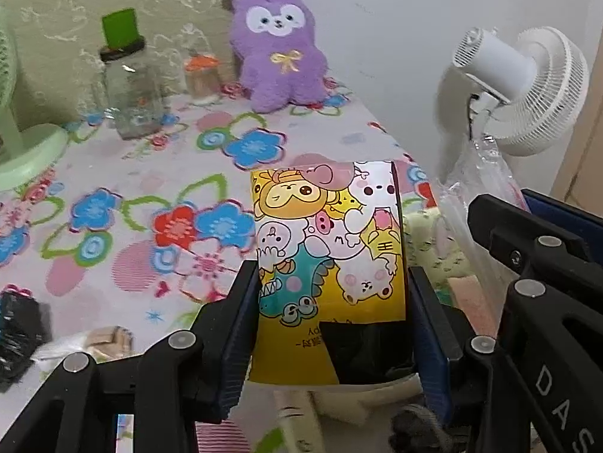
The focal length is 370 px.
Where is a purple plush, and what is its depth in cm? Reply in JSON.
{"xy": [279, 45], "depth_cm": 51.2}
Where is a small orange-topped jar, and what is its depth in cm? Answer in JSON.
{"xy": [201, 78], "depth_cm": 53.4}
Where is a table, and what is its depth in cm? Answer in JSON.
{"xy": [110, 237], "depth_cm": 33.7}
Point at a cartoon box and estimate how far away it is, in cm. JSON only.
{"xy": [329, 243], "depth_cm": 10.5}
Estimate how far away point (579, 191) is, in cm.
107.2
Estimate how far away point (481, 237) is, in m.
0.12
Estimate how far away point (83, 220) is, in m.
0.35
